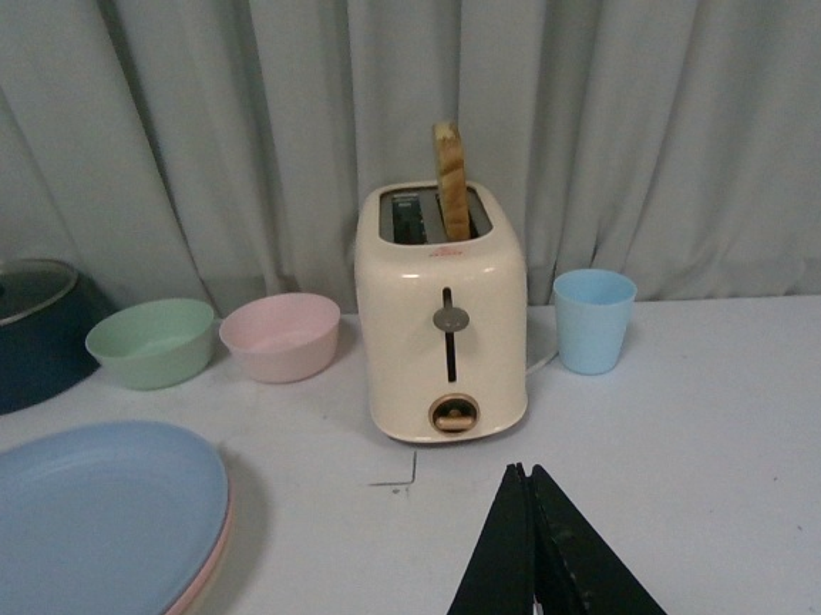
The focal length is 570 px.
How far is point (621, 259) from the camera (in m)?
0.627
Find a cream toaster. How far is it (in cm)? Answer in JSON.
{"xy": [441, 302], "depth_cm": 39.6}
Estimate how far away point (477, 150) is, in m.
0.539
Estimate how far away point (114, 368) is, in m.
0.538
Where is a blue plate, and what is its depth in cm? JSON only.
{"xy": [115, 506], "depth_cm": 42.0}
